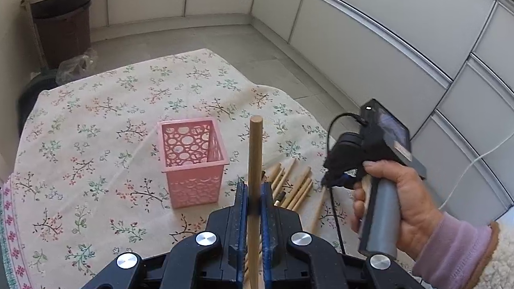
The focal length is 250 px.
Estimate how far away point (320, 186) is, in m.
0.41
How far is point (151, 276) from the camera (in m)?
0.06
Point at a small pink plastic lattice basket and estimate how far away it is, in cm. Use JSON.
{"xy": [193, 151], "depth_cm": 35.7}
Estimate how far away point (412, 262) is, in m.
0.33
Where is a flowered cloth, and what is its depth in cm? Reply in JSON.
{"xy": [85, 196], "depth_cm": 30.3}
